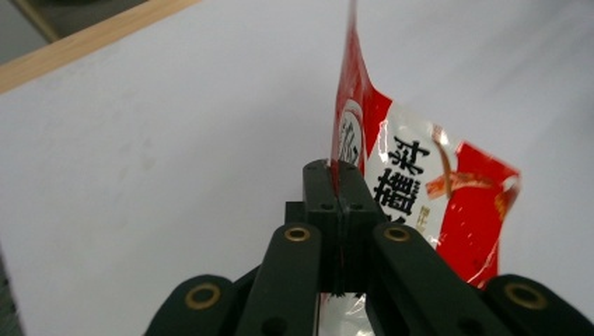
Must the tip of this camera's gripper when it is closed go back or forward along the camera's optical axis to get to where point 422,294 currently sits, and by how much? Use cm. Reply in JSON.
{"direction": "back", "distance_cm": 5.9}

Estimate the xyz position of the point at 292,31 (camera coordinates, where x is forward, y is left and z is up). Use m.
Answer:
(0.343, 0.006, 0.155)

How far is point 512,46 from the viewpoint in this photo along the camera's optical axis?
315 mm

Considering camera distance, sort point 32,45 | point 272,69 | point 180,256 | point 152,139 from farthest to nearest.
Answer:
point 32,45
point 272,69
point 152,139
point 180,256

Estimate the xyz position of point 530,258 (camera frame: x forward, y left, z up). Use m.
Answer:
(0.209, -0.161, -0.062)

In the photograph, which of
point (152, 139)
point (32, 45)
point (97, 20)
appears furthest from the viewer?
point (97, 20)

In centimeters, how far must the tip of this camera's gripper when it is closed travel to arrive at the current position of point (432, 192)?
12.3

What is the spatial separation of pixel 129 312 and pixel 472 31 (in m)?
0.413

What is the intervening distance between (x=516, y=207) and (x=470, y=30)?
8.29 inches

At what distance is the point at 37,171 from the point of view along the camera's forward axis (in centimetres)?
26.3

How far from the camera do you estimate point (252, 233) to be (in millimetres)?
228

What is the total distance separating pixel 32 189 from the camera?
255mm

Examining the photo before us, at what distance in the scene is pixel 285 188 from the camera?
0.246 metres

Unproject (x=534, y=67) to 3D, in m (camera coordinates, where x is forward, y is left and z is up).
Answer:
(0.299, -0.235, 0.100)

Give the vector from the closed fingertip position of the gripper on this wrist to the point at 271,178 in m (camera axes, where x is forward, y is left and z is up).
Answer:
(0.137, 0.031, -0.001)

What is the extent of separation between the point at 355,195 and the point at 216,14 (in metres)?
0.355

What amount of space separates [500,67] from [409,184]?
0.642 feet

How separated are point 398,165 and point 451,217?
5.0cm

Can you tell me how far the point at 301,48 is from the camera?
12.93 inches

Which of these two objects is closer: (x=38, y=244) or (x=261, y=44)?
(x=38, y=244)

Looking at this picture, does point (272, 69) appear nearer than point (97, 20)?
Yes

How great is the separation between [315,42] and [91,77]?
24.2 cm

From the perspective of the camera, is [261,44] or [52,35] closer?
[261,44]

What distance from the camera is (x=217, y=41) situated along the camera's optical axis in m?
0.341

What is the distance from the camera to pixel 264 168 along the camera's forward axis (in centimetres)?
25.6

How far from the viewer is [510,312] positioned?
0.174ft

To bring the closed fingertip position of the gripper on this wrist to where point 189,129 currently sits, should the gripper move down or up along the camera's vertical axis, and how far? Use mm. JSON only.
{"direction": "up", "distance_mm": 43}
